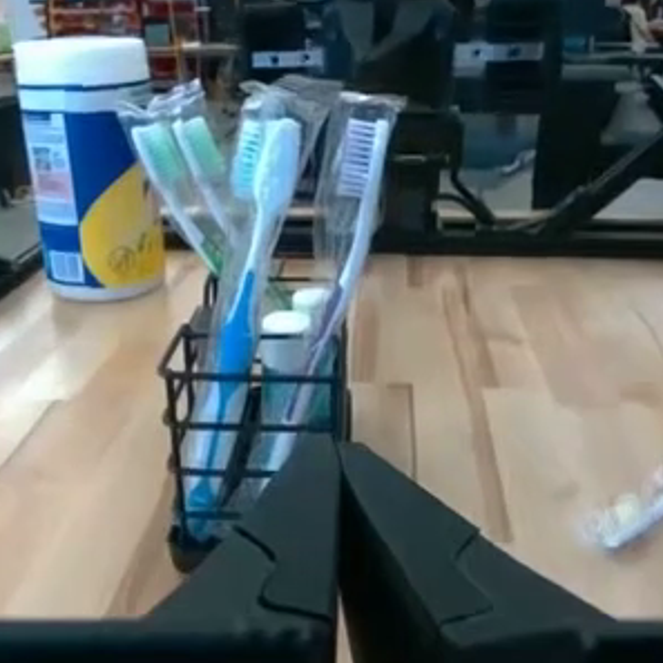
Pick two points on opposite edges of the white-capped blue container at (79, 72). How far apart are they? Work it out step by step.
Real size: about 23.4 cm
Edges: (79, 36), (102, 301)
Size in the image = sqrt((102 - 79)^2 + (301 - 36)^2) = 266 px
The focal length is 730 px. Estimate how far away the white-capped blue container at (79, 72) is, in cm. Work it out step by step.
Distance from the camera = focal length * real size / size in the image = 730 * 23.4 / 266 = 64.2 cm
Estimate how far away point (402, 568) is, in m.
0.07
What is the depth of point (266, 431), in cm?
32.3
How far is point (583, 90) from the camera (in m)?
1.17
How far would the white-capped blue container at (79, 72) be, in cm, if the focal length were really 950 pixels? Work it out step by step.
Distance from the camera = focal length * real size / size in the image = 950 * 23.4 / 266 = 83.6 cm
